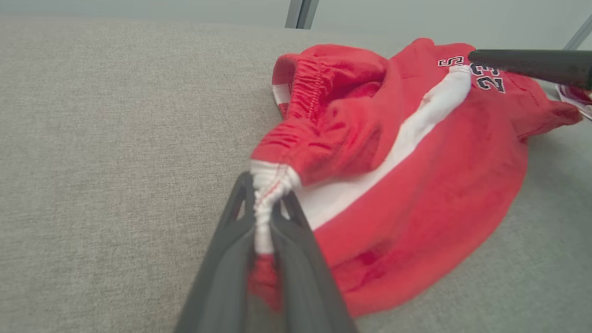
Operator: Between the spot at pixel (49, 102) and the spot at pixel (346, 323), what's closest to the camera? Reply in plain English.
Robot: From the camera's viewpoint, the closer of the spot at pixel (49, 102) and the spot at pixel (346, 323) is the spot at pixel (346, 323).
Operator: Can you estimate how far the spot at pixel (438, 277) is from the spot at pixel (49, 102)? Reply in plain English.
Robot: The actual distance between the spot at pixel (49, 102) and the spot at pixel (438, 277) is close to 9.6 inches.
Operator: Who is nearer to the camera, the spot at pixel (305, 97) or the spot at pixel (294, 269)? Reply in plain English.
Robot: Checking the spot at pixel (305, 97) against the spot at pixel (294, 269), the one with less depth is the spot at pixel (294, 269).
